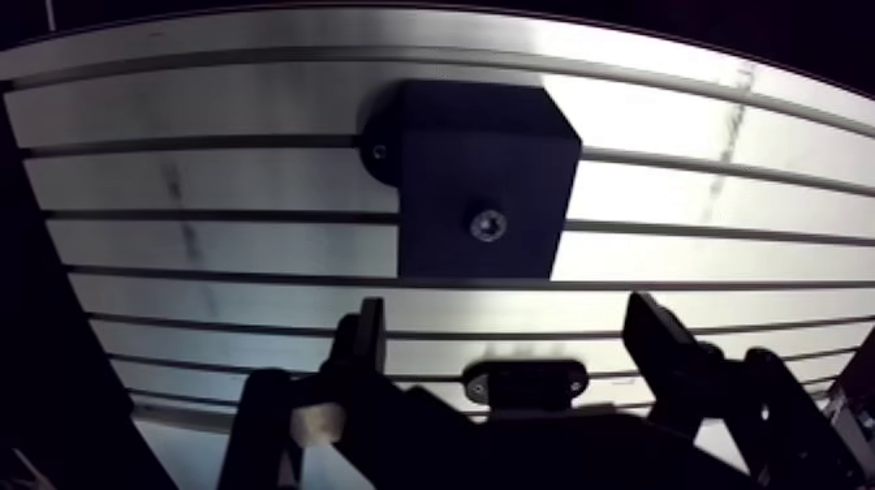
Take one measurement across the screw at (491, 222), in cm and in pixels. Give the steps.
True size ≈ 1.5 cm
Edge pixels: (476, 238), (501, 213)
Apparent size = √((501 - 476)² + (238 - 213)²) = 35 px
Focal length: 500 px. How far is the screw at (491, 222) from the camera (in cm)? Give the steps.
Distance = focal length · true size / apparent size = 500 · 1.5 / 35 = 21.4 cm
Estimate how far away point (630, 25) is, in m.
0.24
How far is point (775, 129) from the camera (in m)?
0.26
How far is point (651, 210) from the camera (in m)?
0.30
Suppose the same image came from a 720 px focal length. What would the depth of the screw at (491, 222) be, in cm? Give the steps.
Distance = focal length · true size / apparent size = 720 · 1.5 / 35 = 30.9 cm
